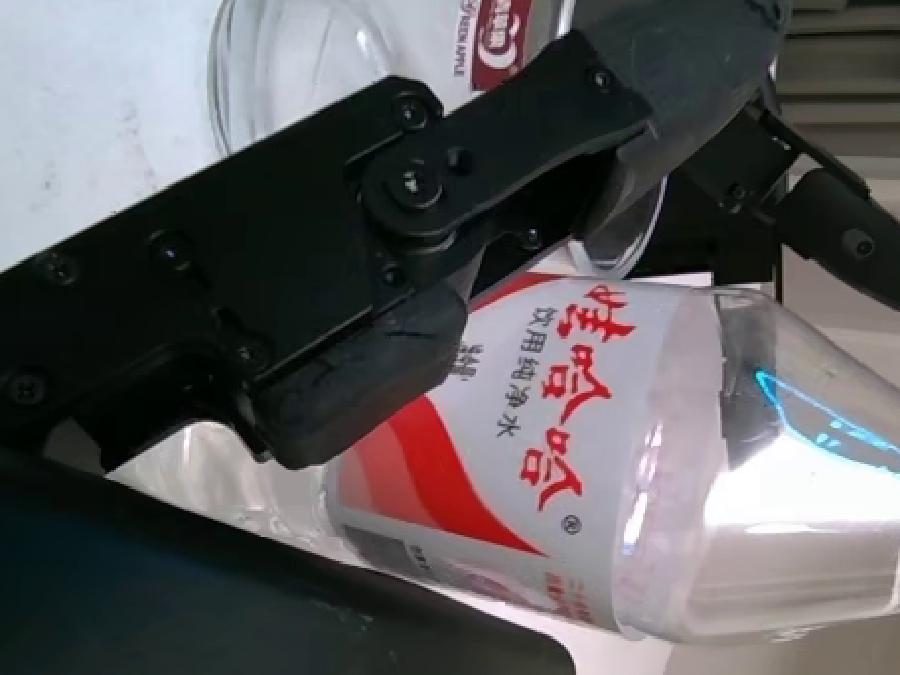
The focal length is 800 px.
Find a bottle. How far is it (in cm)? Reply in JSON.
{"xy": [641, 459], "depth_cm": 10.2}
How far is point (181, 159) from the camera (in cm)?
15.9
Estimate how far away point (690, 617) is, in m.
0.108
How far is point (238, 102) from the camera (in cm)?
16.5
